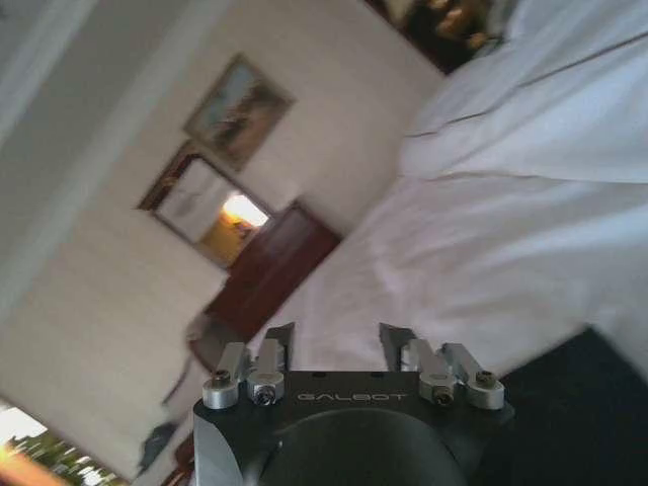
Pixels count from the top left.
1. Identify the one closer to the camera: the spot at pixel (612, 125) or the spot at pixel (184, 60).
the spot at pixel (612, 125)
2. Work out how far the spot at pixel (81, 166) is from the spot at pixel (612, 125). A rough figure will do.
My estimate is 382 cm.
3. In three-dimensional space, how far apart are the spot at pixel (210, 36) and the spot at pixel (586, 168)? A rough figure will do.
Roughly 351 cm in a straight line.
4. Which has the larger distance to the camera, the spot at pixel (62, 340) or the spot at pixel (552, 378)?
Farther: the spot at pixel (62, 340)
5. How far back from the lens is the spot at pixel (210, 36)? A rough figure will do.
It's about 329 cm away.
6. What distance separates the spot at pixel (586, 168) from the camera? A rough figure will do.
Estimated at 45 cm.
